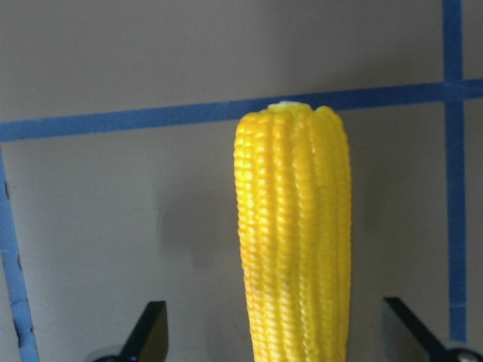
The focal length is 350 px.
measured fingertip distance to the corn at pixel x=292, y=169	6.7 centimetres.
